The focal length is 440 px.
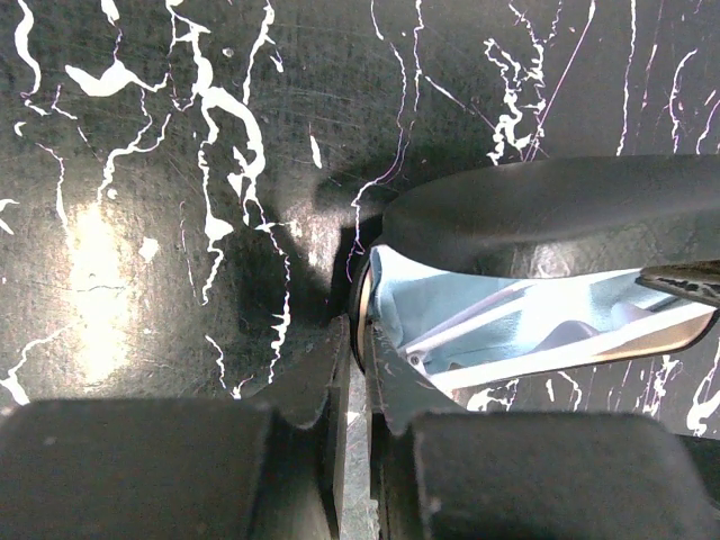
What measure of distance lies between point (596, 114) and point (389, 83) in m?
0.09

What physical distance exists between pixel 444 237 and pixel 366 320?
4.4 cm

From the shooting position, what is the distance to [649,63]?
171 millimetres

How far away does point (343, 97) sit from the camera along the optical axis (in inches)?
5.51

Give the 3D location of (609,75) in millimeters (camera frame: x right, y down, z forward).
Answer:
(95, -76, 167)

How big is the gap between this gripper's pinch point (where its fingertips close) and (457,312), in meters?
0.04

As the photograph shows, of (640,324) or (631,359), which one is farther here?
(631,359)

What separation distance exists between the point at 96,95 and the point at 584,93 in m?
0.17

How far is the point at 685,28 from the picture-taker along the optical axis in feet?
0.57

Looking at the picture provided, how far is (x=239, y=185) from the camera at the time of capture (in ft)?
0.45

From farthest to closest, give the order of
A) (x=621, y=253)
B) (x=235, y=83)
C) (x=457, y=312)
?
1. (x=457, y=312)
2. (x=235, y=83)
3. (x=621, y=253)

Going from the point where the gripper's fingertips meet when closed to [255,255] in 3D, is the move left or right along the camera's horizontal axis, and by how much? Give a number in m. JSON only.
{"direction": "left", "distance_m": 0.032}

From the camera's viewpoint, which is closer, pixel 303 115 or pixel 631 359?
pixel 303 115

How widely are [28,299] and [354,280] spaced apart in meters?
0.10

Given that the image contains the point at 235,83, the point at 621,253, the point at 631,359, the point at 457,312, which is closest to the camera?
the point at 621,253

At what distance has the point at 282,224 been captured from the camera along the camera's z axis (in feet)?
0.47

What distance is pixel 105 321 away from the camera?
0.13 metres

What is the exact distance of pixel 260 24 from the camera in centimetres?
12.9

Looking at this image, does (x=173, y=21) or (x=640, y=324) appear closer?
(x=173, y=21)

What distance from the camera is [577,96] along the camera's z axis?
16.5 centimetres

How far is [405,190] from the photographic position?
0.15m

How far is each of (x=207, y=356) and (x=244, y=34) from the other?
10.0 centimetres

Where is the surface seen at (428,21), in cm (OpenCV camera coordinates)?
(2.2, -8.3, 14.3)

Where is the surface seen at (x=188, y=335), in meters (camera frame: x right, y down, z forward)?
(-0.056, 0.020, 0.141)

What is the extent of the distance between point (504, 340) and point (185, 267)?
0.373ft

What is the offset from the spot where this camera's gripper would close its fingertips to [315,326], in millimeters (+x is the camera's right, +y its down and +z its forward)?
(-14, -1, 3)

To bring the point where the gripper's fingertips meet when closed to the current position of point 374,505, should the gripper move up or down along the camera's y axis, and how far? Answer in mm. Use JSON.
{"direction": "down", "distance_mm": 73}
